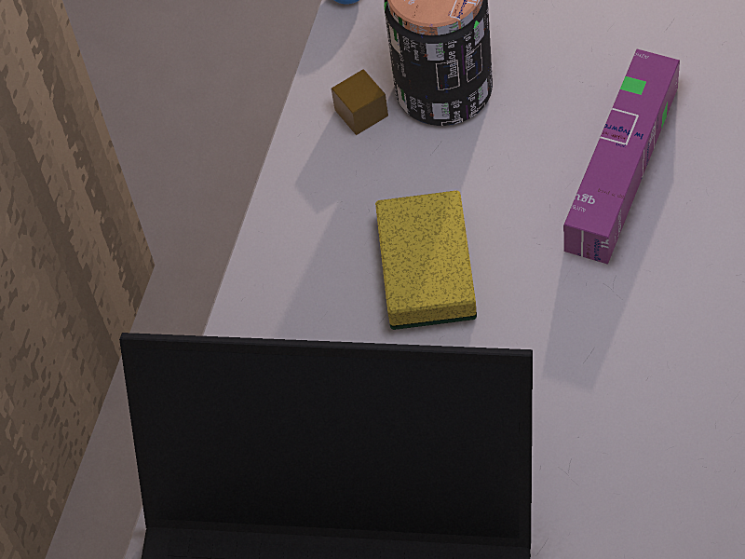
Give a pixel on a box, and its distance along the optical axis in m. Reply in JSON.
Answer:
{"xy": [621, 156], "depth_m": 1.674}

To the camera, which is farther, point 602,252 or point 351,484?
point 602,252

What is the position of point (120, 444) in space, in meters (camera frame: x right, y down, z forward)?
(-0.315, 0.207, 2.470)

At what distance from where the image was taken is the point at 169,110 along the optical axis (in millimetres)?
2729

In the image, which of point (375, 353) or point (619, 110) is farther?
point (619, 110)

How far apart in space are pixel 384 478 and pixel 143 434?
187mm

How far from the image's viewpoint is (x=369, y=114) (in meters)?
1.75

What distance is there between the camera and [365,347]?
1.44 meters

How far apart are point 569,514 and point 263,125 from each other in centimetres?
124.9

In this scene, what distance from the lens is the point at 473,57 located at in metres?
1.69

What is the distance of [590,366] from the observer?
63.91 inches

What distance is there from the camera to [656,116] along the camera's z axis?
169.1cm

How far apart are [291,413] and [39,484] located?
0.92 m

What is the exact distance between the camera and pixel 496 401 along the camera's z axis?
1.45m

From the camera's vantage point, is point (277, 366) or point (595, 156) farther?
point (595, 156)

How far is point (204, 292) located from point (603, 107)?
36.95 inches

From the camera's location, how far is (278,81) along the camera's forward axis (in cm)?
273.8

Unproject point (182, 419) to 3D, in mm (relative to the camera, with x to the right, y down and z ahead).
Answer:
(-144, 106, 1502)
